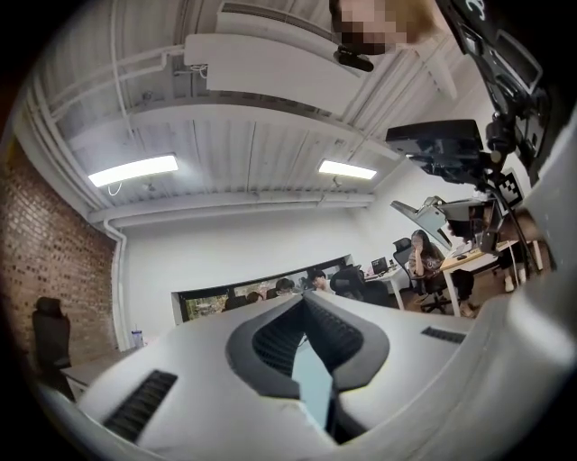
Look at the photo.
Operator: Work out how far pixel (x=375, y=154) is from the camera's viewpoint. No need to be exact.
Robot: I'd say 2.2 metres.
Operator: Work out how far pixel (x=215, y=214) is from the camera's viewpoint. No need to be exact.
Robot: I'd say 1.8 metres.
Operator: Work out how far pixel (x=256, y=217) is from the camera's viewpoint. No need to be exact.
Robot: I'd say 2.5 metres.
Operator: Work out how far pixel (x=363, y=218) is from the camera's viewpoint. No need to be exact.
Robot: I'd say 3.1 metres.
